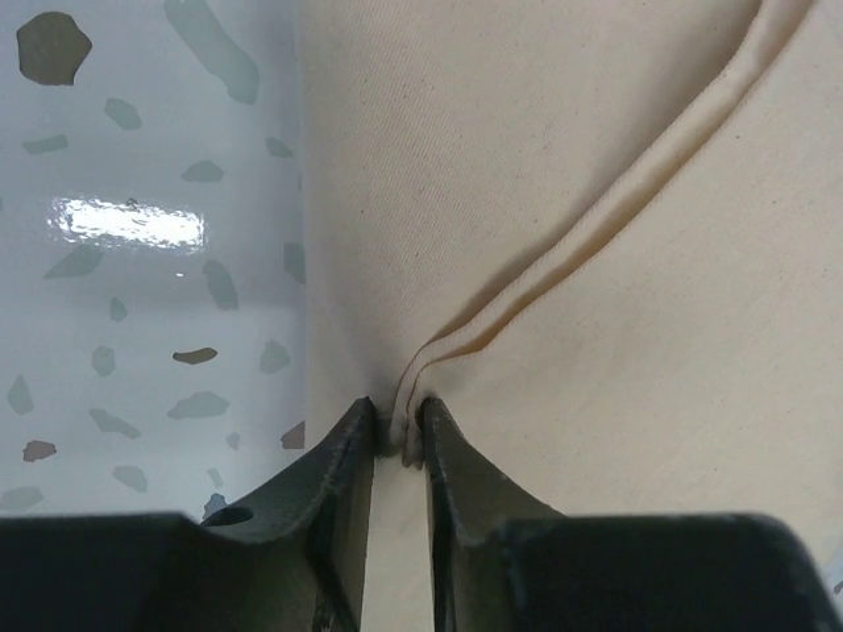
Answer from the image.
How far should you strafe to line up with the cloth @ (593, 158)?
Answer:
right by 6 centimetres
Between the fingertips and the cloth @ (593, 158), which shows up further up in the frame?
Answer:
the cloth @ (593, 158)
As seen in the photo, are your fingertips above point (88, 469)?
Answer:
yes
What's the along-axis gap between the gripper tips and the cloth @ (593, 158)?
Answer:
7 centimetres
